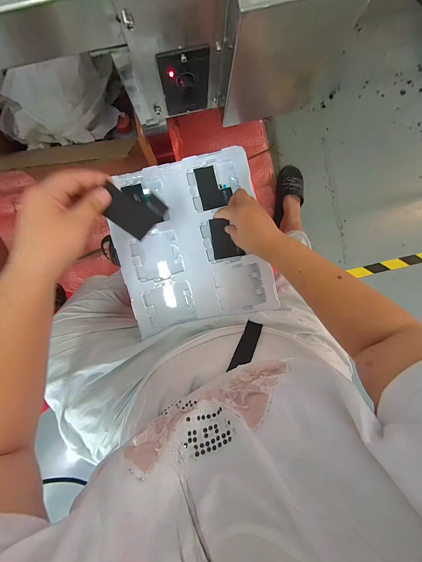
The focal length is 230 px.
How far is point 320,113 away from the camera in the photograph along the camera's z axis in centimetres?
92.6

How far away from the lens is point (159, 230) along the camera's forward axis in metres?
0.43

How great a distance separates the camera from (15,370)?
218 millimetres

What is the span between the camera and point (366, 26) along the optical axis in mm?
889

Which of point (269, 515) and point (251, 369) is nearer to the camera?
point (269, 515)

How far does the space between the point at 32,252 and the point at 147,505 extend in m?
0.22

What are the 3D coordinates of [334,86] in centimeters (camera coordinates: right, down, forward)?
(48.5, -76.7, 91.1)

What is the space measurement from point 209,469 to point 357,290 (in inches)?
9.53

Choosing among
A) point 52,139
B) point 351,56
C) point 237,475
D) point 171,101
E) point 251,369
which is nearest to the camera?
point 237,475

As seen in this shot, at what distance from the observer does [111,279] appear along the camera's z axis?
1.921 ft

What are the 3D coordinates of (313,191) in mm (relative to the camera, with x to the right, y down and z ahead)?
(424, -370, 959)

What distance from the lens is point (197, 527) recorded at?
0.444ft

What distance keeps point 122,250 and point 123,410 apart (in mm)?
278

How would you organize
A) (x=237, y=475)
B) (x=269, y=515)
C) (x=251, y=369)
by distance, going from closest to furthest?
(x=269, y=515), (x=237, y=475), (x=251, y=369)

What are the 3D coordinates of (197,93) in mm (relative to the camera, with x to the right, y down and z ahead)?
(-17, -248, 305)

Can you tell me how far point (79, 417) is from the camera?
0.38 meters

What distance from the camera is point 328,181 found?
37.29 inches

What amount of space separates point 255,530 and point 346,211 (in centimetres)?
109.4

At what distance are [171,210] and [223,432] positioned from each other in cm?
36.2

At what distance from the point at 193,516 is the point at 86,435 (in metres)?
0.34

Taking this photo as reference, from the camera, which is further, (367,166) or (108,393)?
(367,166)

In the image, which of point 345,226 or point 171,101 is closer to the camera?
point 171,101

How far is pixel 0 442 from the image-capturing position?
0.695 feet
